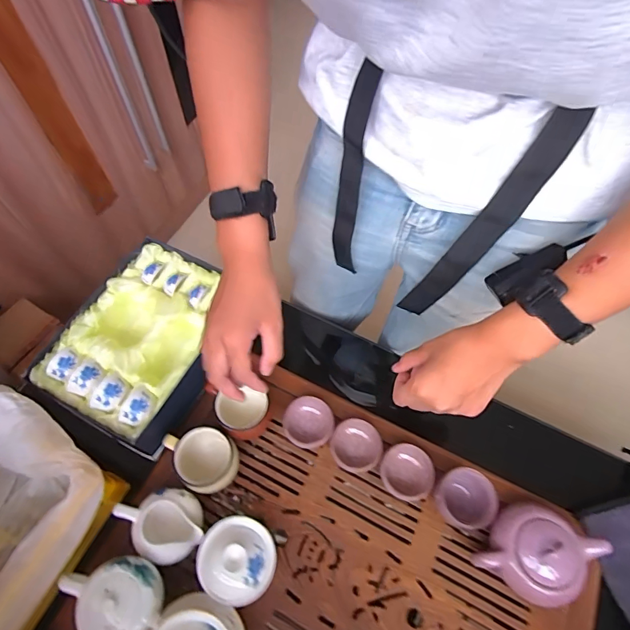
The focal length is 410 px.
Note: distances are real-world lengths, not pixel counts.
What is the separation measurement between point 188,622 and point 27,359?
0.701m

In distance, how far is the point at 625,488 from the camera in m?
0.540

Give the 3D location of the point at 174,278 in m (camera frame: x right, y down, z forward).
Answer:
(-0.204, -0.053, 0.587)

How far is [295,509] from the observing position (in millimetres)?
515

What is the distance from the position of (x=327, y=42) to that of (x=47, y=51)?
708 millimetres

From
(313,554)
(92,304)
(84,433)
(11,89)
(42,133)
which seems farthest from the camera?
(42,133)

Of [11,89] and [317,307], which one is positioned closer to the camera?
[317,307]

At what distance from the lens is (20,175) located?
0.859 meters

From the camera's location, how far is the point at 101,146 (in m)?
1.000

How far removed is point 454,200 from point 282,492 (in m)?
0.404

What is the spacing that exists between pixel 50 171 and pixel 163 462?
29.93 inches

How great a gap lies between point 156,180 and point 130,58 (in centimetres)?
32.1

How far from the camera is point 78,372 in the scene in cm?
50.6

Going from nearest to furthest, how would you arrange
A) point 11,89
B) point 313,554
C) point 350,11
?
point 350,11 < point 313,554 < point 11,89

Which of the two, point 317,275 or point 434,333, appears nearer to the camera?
point 434,333

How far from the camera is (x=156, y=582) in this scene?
0.431 metres

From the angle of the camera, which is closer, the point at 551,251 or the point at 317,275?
the point at 551,251

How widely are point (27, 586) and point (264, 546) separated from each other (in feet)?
0.751

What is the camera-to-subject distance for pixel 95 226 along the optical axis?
1.097 metres

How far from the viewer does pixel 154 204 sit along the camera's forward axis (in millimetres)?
1219

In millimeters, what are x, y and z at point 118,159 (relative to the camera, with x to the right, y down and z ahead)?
(-514, -405, 1057)

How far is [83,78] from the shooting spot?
871 mm

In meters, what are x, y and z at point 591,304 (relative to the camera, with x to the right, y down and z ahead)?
(0.215, -0.008, 0.315)
